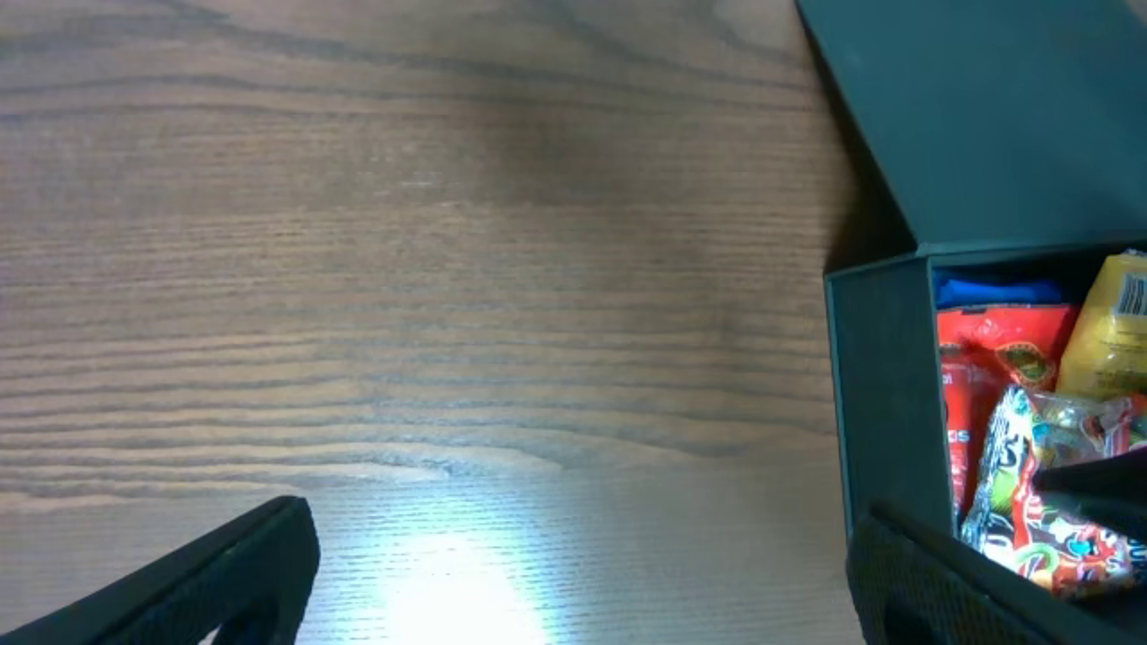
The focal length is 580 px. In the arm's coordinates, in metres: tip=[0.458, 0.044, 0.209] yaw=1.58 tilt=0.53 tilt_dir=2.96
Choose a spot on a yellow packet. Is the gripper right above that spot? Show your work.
Yellow packet: pixel (1104, 357)
Spot straight below the gripper: (531, 412)
Error right in the picture ≈ 0.268 m
Error up in the picture ≈ 0.032 m
Picture right, in the arm's axes = (cos(yaw), sin(yaw)) = (cos(1.58), sin(1.58)) = (-0.009, 1.000)
Picture up, in the arm's axes = (-sin(yaw), cos(yaw)) = (-1.000, -0.009)
Move = error right × picture right + error up × picture up = 0.268 × (-0.009, 1.000) + 0.032 × (-1.000, -0.009) = (-0.034, 0.268) m
Goal = tip + move = (0.458, 0.044) + (-0.034, 0.268) = (0.424, 0.312) m
Length of the move = √((-0.034)² + 0.268²) = 0.270 m
Lined up (within 0.02 m)? 0.270 ≥ 0.02, so no
